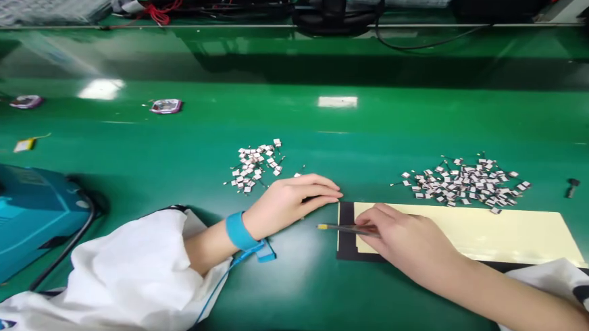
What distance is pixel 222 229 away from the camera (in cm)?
23.9

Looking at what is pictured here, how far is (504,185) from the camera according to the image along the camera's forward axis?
0.250 m

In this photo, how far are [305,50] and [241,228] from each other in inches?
25.11

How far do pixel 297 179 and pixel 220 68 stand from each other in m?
0.736

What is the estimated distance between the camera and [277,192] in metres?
0.229

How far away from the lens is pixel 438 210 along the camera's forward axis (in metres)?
0.249

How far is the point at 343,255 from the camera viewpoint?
0.244 meters

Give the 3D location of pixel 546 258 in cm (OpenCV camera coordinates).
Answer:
(28.2, 13.8, 21.4)

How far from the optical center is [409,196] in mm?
263

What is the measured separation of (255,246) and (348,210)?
0.399 feet

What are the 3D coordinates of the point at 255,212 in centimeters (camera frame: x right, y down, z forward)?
(-4.1, 6.8, 23.6)

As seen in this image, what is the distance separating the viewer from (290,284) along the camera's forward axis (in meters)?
0.236

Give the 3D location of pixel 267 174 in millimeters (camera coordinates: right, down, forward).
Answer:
(-37, 16, 306)

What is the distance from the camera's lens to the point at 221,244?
0.230 m

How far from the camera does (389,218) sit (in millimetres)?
204
